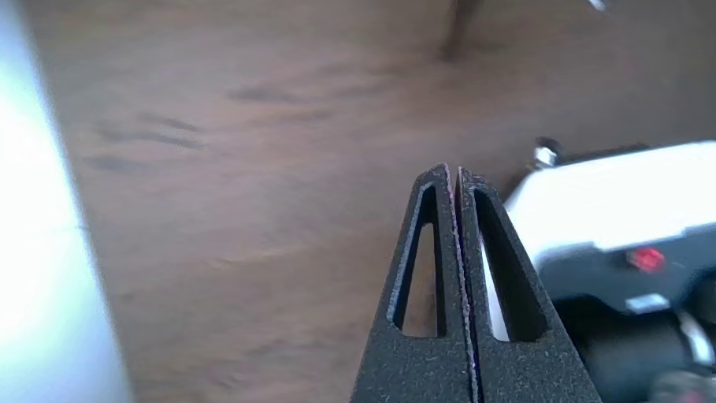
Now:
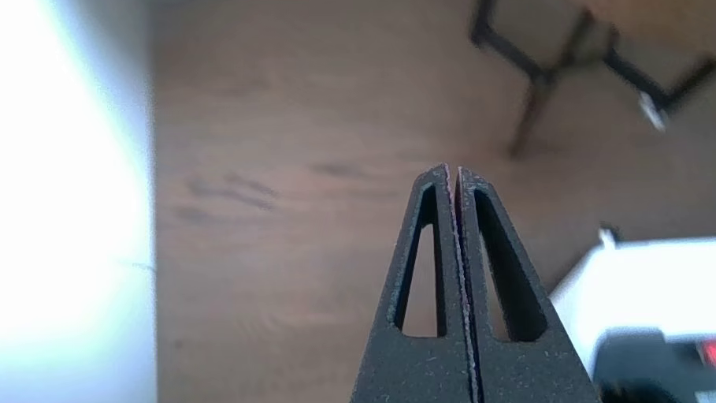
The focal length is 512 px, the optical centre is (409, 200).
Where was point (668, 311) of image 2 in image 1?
[603, 224]
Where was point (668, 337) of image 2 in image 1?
[603, 248]
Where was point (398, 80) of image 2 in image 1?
out of view
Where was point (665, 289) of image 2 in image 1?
[601, 203]
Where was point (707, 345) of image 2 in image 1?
[640, 251]
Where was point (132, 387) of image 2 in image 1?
[90, 347]
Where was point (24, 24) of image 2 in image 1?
out of view
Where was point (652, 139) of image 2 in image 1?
[592, 26]
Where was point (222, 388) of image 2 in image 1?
[183, 330]
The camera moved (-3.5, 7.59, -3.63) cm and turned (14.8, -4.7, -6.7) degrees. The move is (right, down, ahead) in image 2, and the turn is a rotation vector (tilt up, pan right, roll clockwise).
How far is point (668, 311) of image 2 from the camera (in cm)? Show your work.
In image 1: (603, 224)
Lens distortion: small
Corrected for the turn = (603, 224) rotated by (-14.8, 4.7, 6.7) degrees = (652, 392)
Shift in y = 392 - 311 = 81 px
Pixels from centre = 392 - 200 = 192 px
Depth = (focal length * move down - pixels from centre * move ahead) / shift = (512 * 7.59 - 192 * (-3.63)) / 81 = (3886.08 - (-696.96)) / 81 = 4583.04 / 81 = 56.6 cm
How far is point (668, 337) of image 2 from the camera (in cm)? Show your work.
In image 1: (603, 248)
Lens distortion: small
Corrected for the turn = (603, 248) rotated by (-14.8, 4.7, 6.7) degrees = (652, 420)
Shift in y = 420 - 337 = 83 px
Pixels from centre = 420 - 200 = 220 px
Depth = (focal length * move down - pixels from centre * move ahead) / shift = (512 * 7.59 - 220 * (-3.63)) / 83 = (3886.08 - (-798.6)) / 83 = 4684.68 / 83 = 56.4 cm
